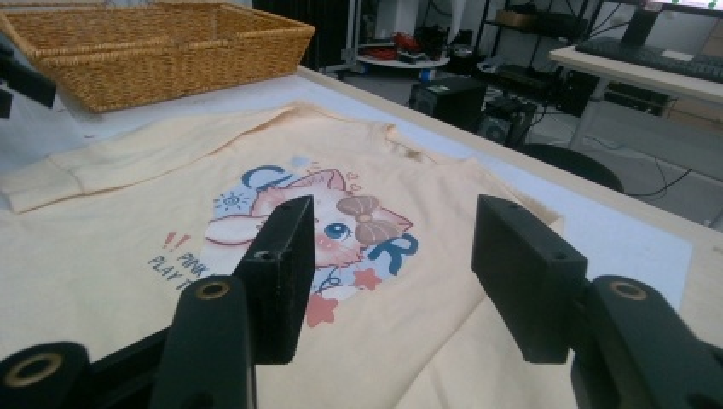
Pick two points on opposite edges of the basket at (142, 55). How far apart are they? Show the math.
Real span ~ 37.9 cm
Edge pixels: (29, 62), (304, 48)
Span in pixels = sqrt((304 - 29)**2 + (62 - 48)**2) = 275 px
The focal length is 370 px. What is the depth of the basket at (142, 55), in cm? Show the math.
Depth = focal length * real span / span in pixels = 370 * 37.9 / 275 = 51.0 cm
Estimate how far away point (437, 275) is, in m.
0.30
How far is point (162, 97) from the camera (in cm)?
53.1
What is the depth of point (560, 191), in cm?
42.8
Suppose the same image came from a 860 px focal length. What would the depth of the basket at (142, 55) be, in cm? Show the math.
Depth = focal length * real span / span in pixels = 860 * 37.9 / 275 = 118.5 cm
